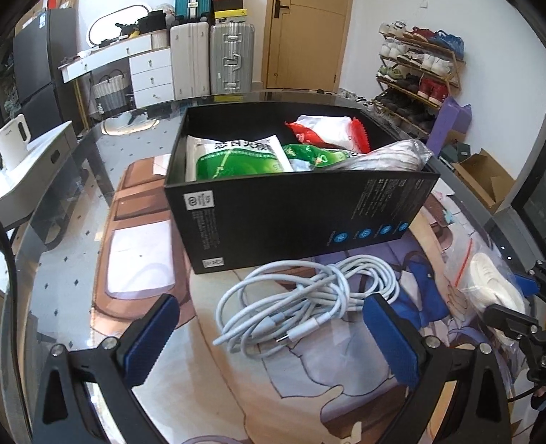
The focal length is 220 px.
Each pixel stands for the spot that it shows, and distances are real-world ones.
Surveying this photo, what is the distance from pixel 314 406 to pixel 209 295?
0.308ft

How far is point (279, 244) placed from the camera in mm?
135

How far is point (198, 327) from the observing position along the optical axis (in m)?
0.115

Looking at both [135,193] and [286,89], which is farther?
[286,89]

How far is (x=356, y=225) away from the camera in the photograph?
0.142 metres

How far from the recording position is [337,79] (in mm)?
2137

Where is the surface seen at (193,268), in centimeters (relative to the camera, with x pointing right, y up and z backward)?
(-5.1, -2.9, -13.3)

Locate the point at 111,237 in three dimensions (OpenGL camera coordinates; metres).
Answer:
(-0.138, -0.011, -0.151)

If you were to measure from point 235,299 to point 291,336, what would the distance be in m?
0.045

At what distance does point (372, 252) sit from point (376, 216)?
3.9 cm

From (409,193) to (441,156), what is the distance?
4.486 feet

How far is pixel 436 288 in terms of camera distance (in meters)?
0.143

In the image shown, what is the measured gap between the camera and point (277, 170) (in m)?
0.155

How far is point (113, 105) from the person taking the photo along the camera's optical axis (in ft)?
4.342

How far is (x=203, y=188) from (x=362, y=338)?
0.126 m

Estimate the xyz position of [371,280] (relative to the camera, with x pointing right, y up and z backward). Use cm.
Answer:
(7.3, -4.2, -14.7)

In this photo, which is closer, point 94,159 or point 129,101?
point 94,159

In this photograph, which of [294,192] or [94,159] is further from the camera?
[94,159]

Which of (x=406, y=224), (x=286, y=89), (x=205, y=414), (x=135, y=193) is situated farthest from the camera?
(x=286, y=89)

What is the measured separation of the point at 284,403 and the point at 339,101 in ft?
2.040

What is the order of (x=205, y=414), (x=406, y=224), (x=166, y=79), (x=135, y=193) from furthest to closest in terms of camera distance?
(x=166, y=79), (x=135, y=193), (x=406, y=224), (x=205, y=414)

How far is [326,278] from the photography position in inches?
4.46

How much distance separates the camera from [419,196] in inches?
5.33
